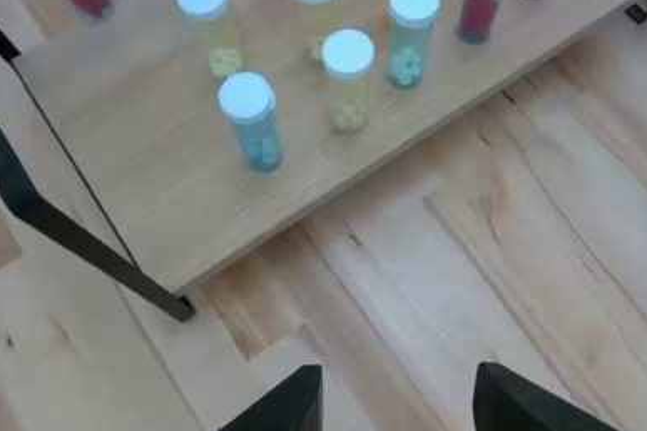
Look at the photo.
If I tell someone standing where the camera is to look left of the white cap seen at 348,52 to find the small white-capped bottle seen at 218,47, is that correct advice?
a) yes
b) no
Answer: a)
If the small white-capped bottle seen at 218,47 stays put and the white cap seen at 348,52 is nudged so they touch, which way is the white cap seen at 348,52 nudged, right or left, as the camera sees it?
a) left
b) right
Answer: a)
